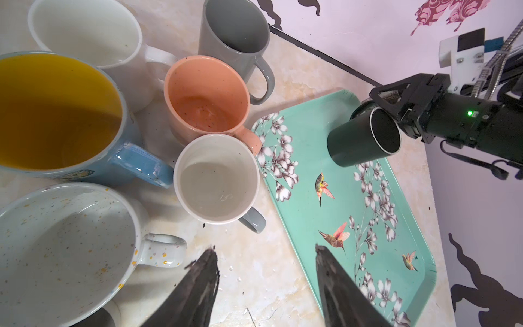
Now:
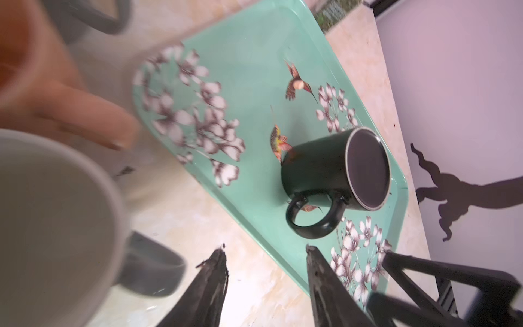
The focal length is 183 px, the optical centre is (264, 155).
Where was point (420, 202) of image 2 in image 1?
[456, 301]
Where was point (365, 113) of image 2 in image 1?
[398, 187]
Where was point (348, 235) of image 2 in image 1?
[365, 285]
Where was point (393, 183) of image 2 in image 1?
[420, 260]
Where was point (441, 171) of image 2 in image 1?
[482, 272]
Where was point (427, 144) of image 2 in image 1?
[467, 239]
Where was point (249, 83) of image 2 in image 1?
[309, 141]
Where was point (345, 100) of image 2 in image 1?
[380, 172]
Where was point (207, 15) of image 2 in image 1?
[293, 97]
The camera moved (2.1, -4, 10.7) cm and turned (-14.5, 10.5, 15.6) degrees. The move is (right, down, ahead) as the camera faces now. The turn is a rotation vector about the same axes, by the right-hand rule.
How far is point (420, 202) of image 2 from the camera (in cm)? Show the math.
Same point in image 1: (456, 301)
Lens distortion: small, but non-square pixels can throw off triangulation
Depth by eye ~ 51.8 cm
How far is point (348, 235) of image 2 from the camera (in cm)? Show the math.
Same point in image 1: (365, 285)
Lens distortion: small, but non-square pixels can throw off triangulation
Depth by eye ~ 29.6 cm
